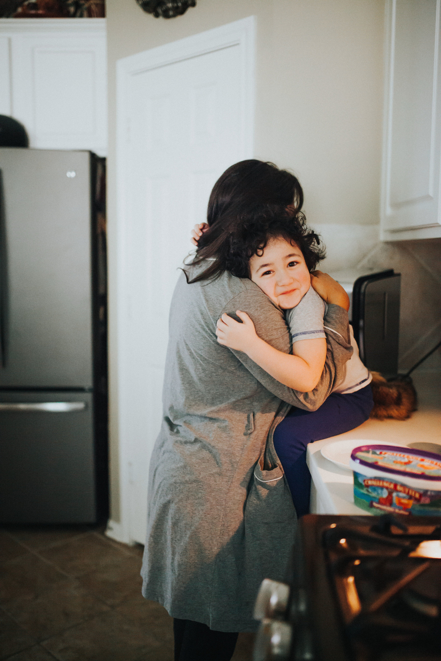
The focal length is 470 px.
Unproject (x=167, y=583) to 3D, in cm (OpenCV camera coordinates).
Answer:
(-12, 57, 107)

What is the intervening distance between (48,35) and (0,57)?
9.9 inches

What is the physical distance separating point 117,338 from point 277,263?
1352mm

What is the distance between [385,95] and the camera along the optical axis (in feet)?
5.35

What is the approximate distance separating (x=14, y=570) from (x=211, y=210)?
1847 millimetres

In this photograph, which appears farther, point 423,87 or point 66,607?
point 66,607

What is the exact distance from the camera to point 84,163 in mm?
2150

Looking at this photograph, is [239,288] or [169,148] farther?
[169,148]

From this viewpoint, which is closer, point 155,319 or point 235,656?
point 235,656

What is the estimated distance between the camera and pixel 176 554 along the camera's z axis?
3.43 ft

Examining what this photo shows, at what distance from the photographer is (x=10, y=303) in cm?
222

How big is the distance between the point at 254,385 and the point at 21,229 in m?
1.63

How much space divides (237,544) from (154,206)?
1479 millimetres

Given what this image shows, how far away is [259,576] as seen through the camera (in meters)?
1.05

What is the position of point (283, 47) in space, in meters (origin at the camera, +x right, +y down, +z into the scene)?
(0.23, -1.04, 1.73)

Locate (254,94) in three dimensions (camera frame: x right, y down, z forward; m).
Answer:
(0.13, -0.88, 1.76)

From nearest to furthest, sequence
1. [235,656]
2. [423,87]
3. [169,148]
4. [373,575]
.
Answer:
[373,575], [423,87], [235,656], [169,148]

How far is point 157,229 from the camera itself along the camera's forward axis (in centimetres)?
207

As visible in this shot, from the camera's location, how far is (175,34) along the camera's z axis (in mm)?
1919

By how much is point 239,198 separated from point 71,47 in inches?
65.7

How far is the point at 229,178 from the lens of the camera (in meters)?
1.11

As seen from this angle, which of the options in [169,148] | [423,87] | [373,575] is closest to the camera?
[373,575]

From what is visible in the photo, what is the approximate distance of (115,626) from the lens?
1.73 metres
